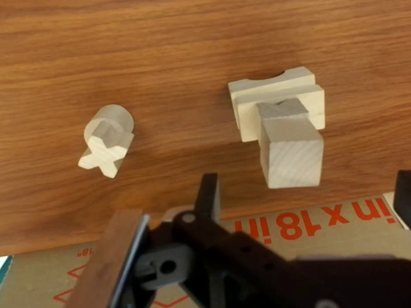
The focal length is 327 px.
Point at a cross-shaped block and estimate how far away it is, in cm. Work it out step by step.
Pixel: (101, 154)
Edges: (97, 166), (114, 129)
Apparent span = sqrt((114 - 97)^2 + (166 - 129)^2) = 41 px
Physical span ≈ 2.8 cm
Distance from the camera = focal length * physical span / apparent span = 327 * 2.8 / 41 = 22.3 cm
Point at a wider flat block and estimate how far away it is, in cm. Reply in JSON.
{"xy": [248, 122], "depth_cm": 22.1}
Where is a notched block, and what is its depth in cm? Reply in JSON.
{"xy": [275, 111], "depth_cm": 19.8}
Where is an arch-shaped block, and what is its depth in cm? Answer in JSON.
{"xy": [275, 86], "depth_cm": 22.7}
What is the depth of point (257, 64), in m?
0.249
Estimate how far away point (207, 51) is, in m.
0.241
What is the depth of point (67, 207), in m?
0.287
